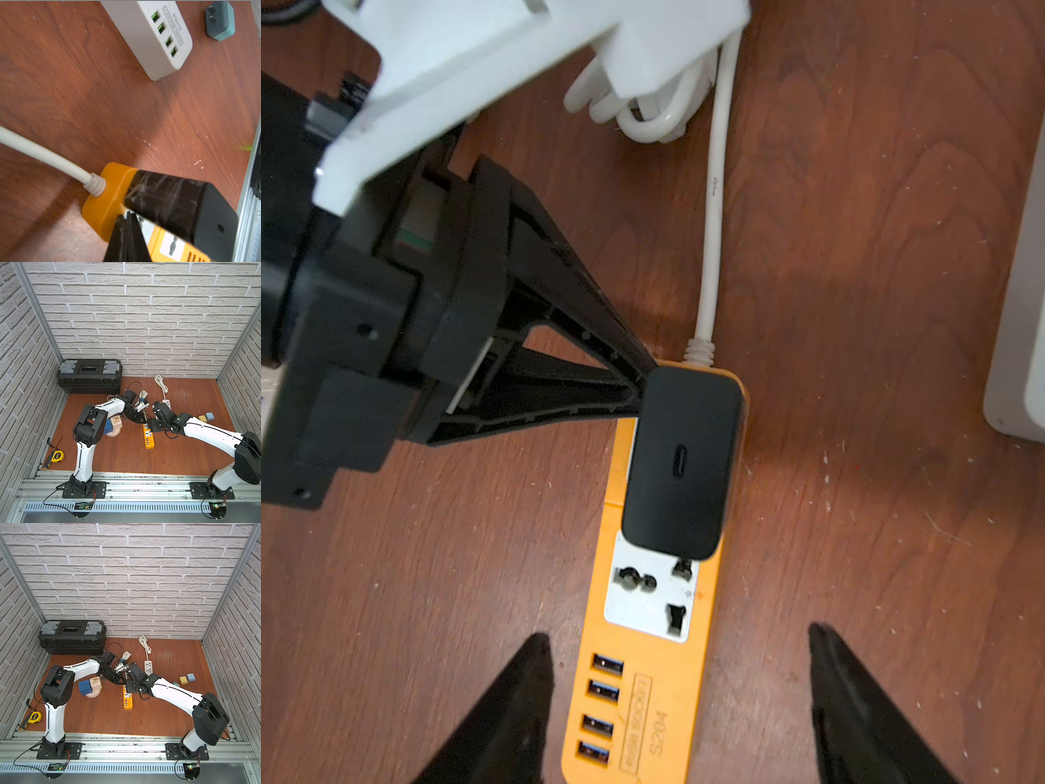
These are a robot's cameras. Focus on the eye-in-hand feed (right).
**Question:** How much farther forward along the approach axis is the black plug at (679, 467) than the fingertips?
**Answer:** For the fingertips to be even with the black plug at (679, 467), the arm must advance 4.0cm.

